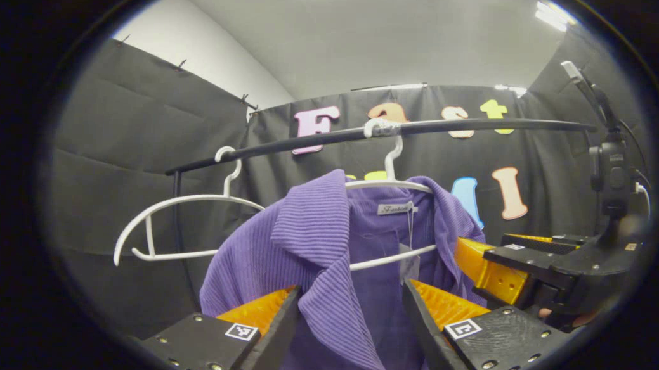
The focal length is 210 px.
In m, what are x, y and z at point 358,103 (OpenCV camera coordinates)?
(0.173, -0.577, 1.160)

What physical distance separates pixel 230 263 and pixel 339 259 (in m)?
0.09

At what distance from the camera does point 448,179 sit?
799 millimetres

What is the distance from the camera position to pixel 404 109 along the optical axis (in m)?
1.06

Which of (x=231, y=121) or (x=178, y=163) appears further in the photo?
(x=231, y=121)

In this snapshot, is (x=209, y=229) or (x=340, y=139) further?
(x=209, y=229)

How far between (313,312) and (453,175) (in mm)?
913

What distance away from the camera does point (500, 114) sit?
80.7 centimetres

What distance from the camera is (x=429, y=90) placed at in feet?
3.43

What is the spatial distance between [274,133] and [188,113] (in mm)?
598

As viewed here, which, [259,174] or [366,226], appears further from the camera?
[259,174]

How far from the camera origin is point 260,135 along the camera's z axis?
1.29 m

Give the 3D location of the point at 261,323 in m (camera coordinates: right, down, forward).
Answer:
(-0.036, 0.079, 0.075)

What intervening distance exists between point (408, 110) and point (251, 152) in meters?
1.03

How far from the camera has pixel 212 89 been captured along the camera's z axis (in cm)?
106.1

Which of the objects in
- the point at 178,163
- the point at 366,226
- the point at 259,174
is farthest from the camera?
the point at 259,174

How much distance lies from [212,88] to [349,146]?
104.8 cm

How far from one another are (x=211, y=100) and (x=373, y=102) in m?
1.06

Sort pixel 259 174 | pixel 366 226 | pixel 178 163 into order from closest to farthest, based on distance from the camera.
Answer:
pixel 366 226
pixel 178 163
pixel 259 174

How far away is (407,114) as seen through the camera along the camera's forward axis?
41.18 inches

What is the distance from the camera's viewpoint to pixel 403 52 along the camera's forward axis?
1.82m

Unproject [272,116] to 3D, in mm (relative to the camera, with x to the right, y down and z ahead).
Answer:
(-413, -548, 1323)

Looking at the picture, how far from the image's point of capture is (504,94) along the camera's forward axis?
808 mm
